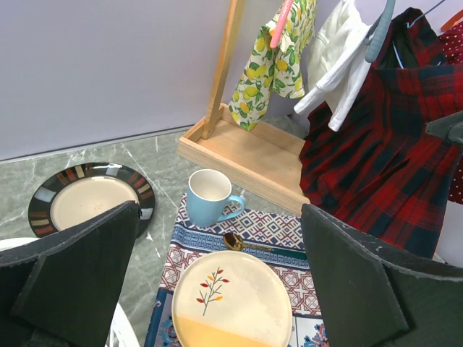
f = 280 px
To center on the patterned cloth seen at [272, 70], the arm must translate right.
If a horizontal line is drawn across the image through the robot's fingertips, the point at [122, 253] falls below it.
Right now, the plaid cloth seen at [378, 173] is 43.3 cm from the gripper tips.
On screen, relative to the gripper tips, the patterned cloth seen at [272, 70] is higher.
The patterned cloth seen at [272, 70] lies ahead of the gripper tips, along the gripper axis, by 36.7 cm.
